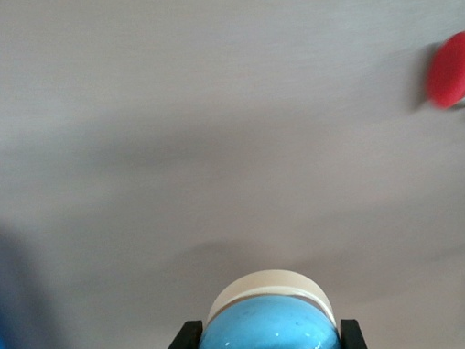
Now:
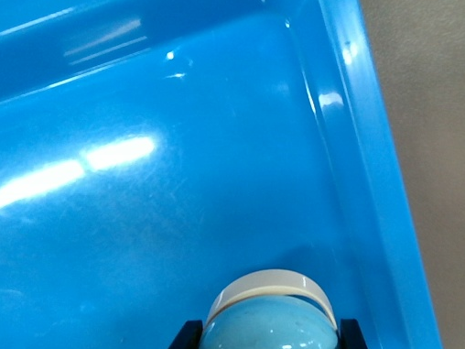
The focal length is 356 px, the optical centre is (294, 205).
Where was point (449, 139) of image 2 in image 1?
[82, 338]
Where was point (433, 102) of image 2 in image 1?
[67, 315]
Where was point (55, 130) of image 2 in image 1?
out of view
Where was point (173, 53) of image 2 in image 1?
out of view
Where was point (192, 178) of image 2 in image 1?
out of view
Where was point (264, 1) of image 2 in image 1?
out of view
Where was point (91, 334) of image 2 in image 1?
out of view
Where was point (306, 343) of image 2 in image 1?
moved
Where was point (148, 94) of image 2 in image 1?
out of view
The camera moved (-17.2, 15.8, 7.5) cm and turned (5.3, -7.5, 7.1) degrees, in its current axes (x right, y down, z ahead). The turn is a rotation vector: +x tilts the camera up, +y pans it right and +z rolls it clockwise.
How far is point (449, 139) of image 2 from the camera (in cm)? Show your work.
Match in image 1: (82, 338)
Lens distortion: small
Without the rotation = (82, 338) rotated by (-5.3, 7.5, -7.1) degrees = (153, 389)
Parallax in x = 153 - 449 = -296 px
Pixels from centre = 153 - 294 = -141 px
Depth = (focal length * move right - pixels from centre * move ahead) / parallax = (356 * (-17.2) - (-141) * 7.5) / (-296) = (-6123.2 - (-1057.5)) / (-296) = -5065.7 / (-296) = 17.1 cm
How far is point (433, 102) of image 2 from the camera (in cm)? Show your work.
Match in image 1: (67, 315)
Lens distortion: small
Without the rotation = (67, 315) rotated by (-5.3, 7.5, -7.1) degrees = (137, 367)
Parallax in x = 137 - 433 = -296 px
Pixels from centre = 137 - 294 = -157 px
Depth = (focal length * move right - pixels from centre * move ahead) / parallax = (356 * (-17.2) - (-157) * 7.5) / (-296) = (-6123.2 - (-1177.5)) / (-296) = -4945.7 / (-296) = 16.7 cm
